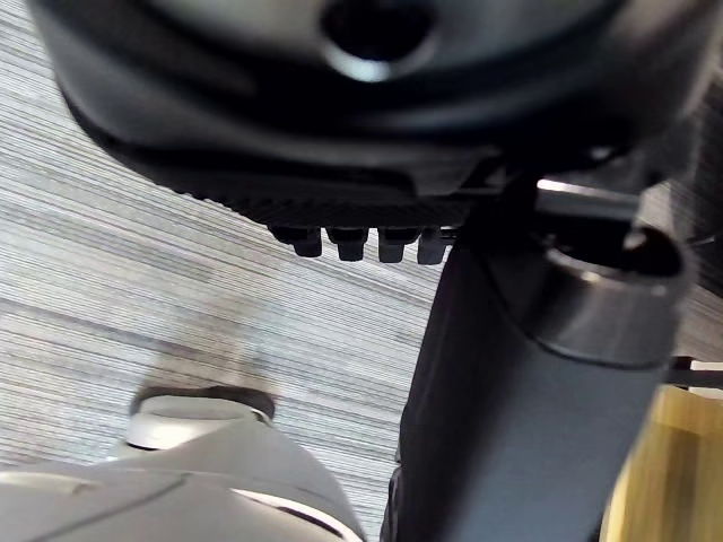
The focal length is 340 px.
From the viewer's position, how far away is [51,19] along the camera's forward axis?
4.0 centimetres

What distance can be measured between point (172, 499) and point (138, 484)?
0.086 ft

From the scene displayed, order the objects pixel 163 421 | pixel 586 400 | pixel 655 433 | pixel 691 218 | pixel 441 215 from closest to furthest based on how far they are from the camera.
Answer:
1. pixel 586 400
2. pixel 441 215
3. pixel 163 421
4. pixel 655 433
5. pixel 691 218

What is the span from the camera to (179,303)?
0.48 m

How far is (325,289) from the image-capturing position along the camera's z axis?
545mm

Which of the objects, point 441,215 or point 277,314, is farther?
point 277,314

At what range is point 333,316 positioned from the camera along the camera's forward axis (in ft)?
1.79

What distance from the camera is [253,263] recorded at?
1.680 feet

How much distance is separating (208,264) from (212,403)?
19.6 cm

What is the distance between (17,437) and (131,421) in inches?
5.17

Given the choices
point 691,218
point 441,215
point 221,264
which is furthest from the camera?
point 691,218

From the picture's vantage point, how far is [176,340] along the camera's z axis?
47.3cm

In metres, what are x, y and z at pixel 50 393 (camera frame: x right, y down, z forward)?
(-0.415, 0.133, 0.426)

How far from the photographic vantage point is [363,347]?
1.833ft

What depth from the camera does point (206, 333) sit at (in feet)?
1.59

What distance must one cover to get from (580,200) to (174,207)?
55.0cm

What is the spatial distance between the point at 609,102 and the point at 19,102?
2.215ft

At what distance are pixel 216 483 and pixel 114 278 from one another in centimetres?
47.2

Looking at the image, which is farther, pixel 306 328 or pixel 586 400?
pixel 306 328

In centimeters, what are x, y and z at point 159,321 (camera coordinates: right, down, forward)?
(-29.9, 4.5, 46.8)

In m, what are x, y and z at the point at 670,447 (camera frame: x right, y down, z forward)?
(0.512, 0.276, 0.578)

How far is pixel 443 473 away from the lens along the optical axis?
0.171 ft

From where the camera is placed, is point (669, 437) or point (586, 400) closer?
point (586, 400)
